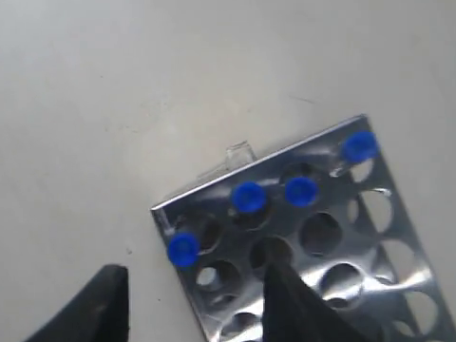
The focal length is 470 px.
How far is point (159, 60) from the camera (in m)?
0.299
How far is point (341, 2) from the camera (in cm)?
31.4
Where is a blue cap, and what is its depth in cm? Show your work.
Location: (360, 147)
Endpoints: (343, 155), (375, 139)
Apparent size = sqrt((375 - 343)^2 + (155 - 139)^2) = 36 px
Real size ≈ 1.4 cm
Distance = focal length * real size / apparent size = 470 * 1.4 / 36 = 18.3 cm
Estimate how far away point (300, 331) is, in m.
0.088
